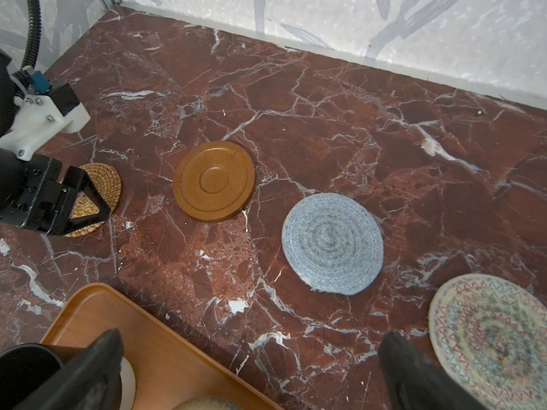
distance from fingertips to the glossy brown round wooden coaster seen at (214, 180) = 10.2 inches
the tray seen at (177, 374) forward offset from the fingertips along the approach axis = 3.7 inches
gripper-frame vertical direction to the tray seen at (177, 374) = down
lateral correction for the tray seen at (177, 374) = 2.6 inches to the left
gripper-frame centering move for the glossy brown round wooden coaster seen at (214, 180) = 1.5 inches to the left, then 2.0 inches down
